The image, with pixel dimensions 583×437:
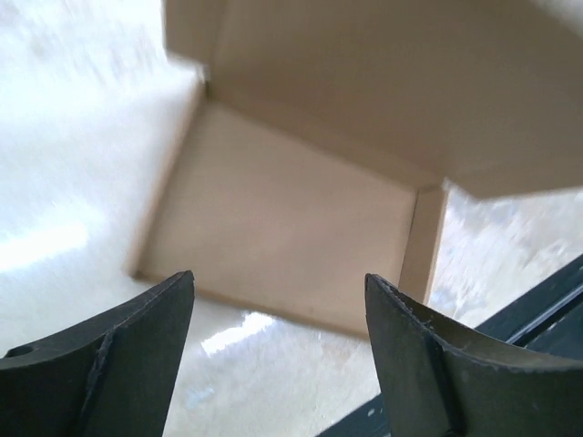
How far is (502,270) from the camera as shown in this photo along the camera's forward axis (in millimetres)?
334

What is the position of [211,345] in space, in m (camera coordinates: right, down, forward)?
(-0.057, 0.083, 0.237)

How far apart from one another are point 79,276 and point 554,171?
0.290 meters

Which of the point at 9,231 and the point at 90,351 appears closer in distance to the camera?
the point at 90,351

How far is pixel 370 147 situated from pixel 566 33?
142 mm

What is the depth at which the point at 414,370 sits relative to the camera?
0.285 feet

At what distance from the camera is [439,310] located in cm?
30.5

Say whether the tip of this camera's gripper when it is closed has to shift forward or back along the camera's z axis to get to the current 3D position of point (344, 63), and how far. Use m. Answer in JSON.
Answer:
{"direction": "forward", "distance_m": 0.028}

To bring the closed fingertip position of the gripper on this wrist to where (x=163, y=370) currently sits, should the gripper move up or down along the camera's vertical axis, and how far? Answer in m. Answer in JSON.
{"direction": "down", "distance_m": 0.024}

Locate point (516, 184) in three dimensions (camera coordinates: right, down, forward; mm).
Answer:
(147, -25, 235)

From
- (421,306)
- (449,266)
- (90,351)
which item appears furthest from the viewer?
(449,266)

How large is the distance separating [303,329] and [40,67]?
244 mm

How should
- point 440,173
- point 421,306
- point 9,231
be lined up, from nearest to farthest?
point 421,306 → point 9,231 → point 440,173

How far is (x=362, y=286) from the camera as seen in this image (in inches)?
11.05

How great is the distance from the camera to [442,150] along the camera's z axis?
22.8cm

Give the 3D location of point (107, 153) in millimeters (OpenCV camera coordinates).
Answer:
(-122, -44, 227)

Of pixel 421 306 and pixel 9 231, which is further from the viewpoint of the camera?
pixel 9 231

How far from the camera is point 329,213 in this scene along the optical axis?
277 millimetres

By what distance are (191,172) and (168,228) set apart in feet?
0.135

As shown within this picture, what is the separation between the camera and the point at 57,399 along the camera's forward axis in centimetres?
6.2

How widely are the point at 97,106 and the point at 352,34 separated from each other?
0.170 metres

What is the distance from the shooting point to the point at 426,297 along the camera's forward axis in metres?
0.275

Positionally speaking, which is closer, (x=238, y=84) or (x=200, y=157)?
(x=238, y=84)

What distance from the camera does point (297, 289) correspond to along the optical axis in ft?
0.860

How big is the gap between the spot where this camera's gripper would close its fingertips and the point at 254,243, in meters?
0.109

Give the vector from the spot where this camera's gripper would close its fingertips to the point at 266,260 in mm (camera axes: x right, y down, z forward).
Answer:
(-14, 4, 108)

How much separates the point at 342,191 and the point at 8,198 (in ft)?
0.722
